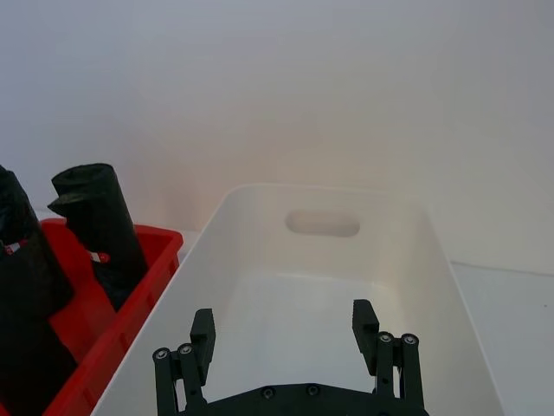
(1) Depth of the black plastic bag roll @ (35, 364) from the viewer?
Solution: 8.8 in.
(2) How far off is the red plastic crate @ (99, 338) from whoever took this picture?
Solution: Close to 13.1 in.
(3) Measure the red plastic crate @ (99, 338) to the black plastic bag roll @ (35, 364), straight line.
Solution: That's roughly 4.5 in.
